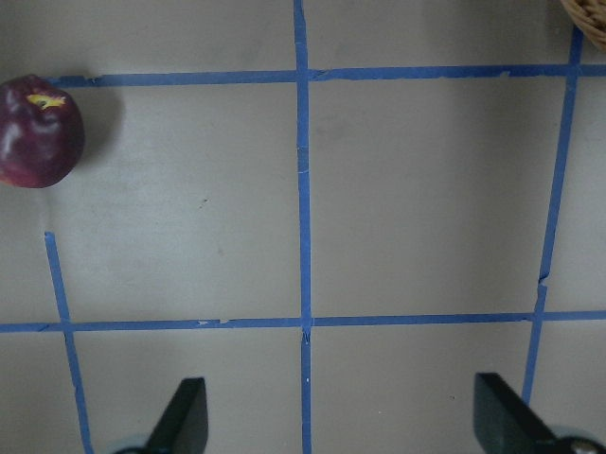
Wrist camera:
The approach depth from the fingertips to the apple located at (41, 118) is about 19.4 centimetres.
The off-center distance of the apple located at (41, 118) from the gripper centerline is 21.7 centimetres left.
